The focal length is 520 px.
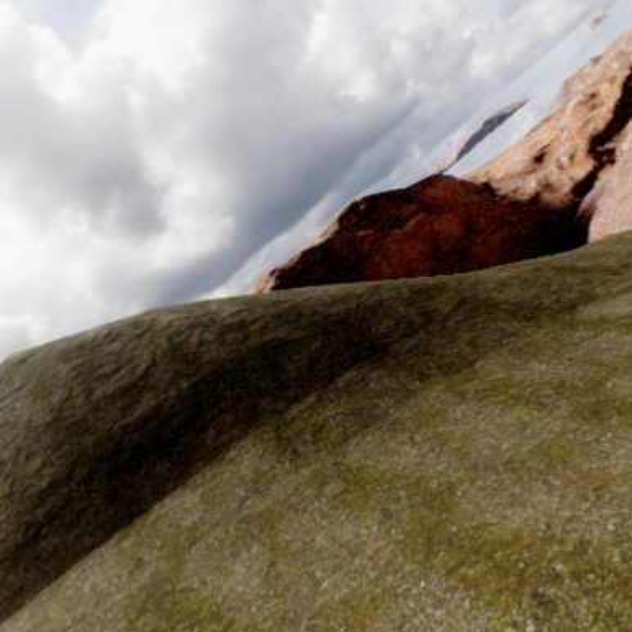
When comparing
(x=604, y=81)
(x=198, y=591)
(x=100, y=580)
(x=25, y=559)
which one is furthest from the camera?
(x=604, y=81)

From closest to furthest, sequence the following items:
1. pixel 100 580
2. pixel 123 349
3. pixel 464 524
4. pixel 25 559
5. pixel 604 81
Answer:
pixel 464 524
pixel 100 580
pixel 25 559
pixel 123 349
pixel 604 81

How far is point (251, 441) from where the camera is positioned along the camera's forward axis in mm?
11157

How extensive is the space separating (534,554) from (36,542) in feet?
31.8

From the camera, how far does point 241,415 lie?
39.3 ft

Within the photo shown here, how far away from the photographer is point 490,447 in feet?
25.7

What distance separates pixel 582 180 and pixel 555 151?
33.6 feet

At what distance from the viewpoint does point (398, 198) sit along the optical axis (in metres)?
30.4

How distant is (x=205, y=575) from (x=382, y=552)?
2914 mm

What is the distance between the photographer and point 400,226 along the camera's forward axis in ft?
97.7

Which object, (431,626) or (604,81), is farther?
(604,81)

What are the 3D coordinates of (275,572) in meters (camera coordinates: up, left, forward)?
(-3.41, 0.51, 7.41)

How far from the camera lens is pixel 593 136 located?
36051 mm

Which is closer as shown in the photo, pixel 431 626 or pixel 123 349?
pixel 431 626

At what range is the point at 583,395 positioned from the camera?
8116 mm

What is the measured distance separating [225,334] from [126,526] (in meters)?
5.46

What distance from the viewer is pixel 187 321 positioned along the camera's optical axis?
53.1ft

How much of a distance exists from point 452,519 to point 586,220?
25988 mm

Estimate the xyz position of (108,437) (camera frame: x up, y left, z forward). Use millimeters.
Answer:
(-2711, 4657, 12554)

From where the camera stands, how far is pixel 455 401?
9.80 meters

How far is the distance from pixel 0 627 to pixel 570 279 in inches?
556

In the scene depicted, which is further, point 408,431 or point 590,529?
point 408,431

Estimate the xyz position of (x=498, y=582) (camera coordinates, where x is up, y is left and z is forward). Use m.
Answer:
(-2.54, -1.77, 5.15)
